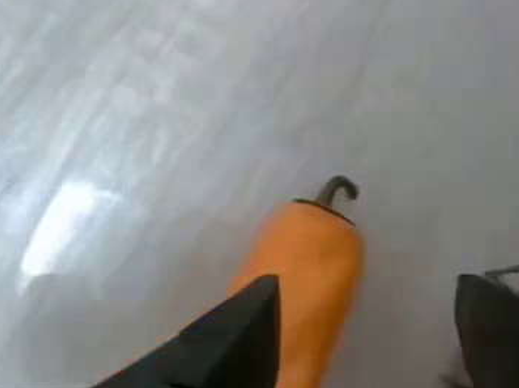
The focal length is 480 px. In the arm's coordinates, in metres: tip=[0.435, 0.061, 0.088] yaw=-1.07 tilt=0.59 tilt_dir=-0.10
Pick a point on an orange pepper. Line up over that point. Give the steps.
Orange pepper: pixel (303, 290)
Going straight down, the gripper lands at: (302, 293)
Gap right in the picture ≈ 0.000 m
Gap up in the picture ≈ 0.001 m
Picture right, in the arm's axes = (cos(yaw), sin(yaw)) = (cos(-1.07), sin(-1.07)) = (0.480, -0.877)
Picture up, in the arm's axes = (-sin(yaw), cos(yaw)) = (0.877, 0.480)
Move = gap right * picture right + gap up * picture up = 0.000 * (0.480, -0.877) + 0.001 * (0.877, 0.480) = (0.001, 0.000) m
Goal = tip + move = (0.435, 0.061) + (0.001, 0.000) = (0.436, 0.061) m
Length of the move = sqrt(0.001^2 + 0.000^2) = 0.001 m
Lined up before moving (within 0.02 m)? 0.001 < 0.02, so yes
